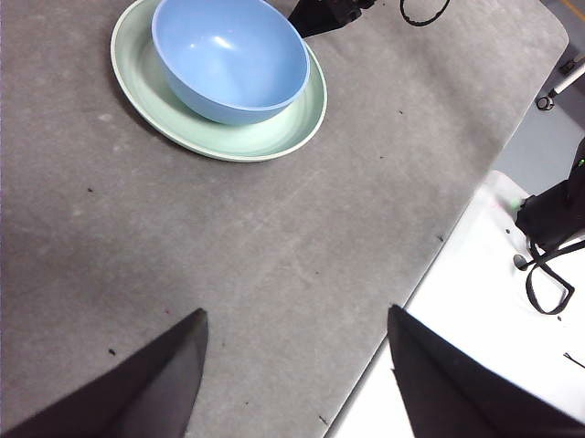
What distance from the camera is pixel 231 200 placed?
0.36 meters

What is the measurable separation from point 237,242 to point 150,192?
0.08m

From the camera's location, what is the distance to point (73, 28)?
1.213 feet

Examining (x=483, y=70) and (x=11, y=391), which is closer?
(x=11, y=391)

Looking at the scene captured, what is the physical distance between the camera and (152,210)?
327 millimetres

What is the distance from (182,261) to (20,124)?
160 mm

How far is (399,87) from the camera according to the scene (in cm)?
51.1

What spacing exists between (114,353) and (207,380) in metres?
0.06

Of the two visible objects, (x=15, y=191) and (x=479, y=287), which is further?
(x=479, y=287)

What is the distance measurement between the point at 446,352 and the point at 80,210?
289 mm

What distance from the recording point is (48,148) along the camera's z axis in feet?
1.03

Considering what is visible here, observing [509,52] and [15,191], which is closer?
[15,191]

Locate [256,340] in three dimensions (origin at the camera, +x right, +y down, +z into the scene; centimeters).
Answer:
(-3.3, 9.3, 31.6)

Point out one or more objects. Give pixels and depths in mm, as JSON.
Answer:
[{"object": "plate", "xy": [247, 137], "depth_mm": 387}, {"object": "bowl", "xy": [228, 57], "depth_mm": 416}]

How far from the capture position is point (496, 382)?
80mm

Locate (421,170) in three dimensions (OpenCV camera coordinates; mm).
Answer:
(137, -55, 464)

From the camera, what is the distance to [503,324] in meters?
0.41

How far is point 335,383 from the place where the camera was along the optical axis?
32.6cm
